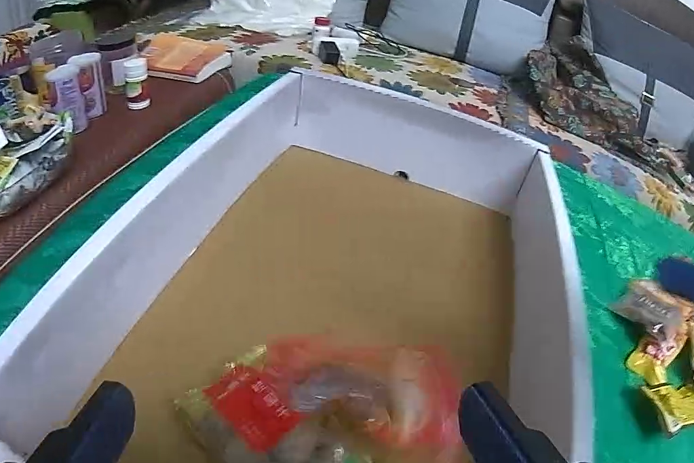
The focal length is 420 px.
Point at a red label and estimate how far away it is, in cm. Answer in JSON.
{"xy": [245, 397], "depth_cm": 23.4}
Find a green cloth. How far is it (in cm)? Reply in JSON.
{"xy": [621, 241], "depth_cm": 46.1}
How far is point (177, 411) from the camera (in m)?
0.261
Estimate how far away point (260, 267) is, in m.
0.360
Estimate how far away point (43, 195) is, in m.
0.523
